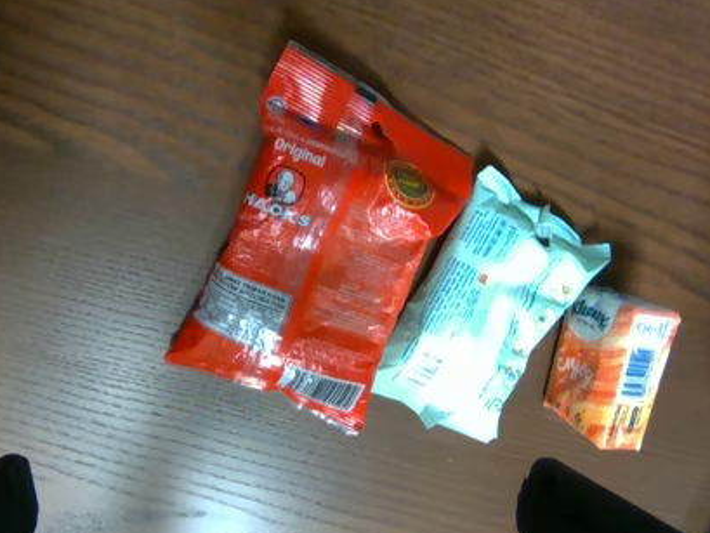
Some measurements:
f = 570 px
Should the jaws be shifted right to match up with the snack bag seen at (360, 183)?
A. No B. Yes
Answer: B
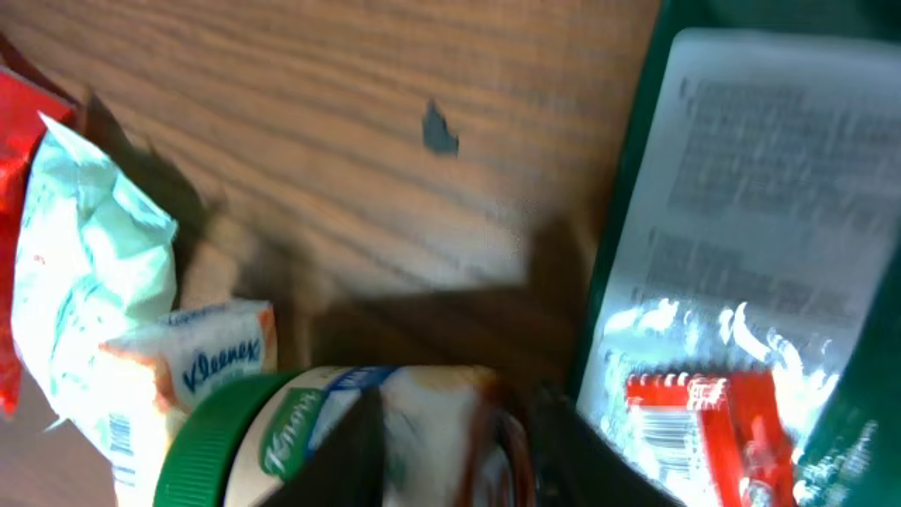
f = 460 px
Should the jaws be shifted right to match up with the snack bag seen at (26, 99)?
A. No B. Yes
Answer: A
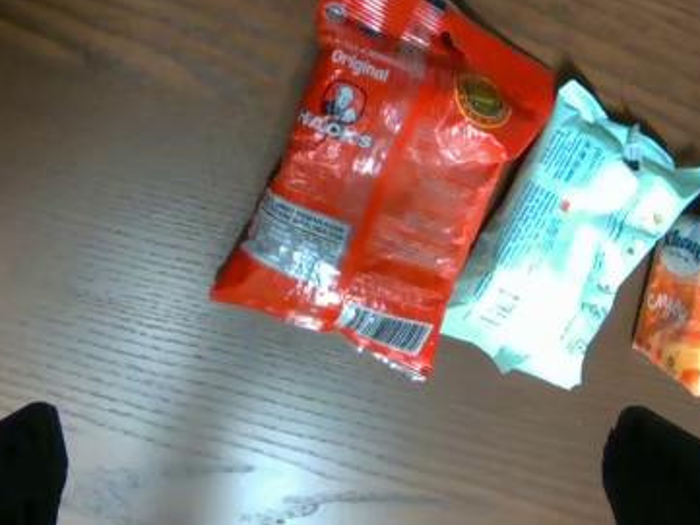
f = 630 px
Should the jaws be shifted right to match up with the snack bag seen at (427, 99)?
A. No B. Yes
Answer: B
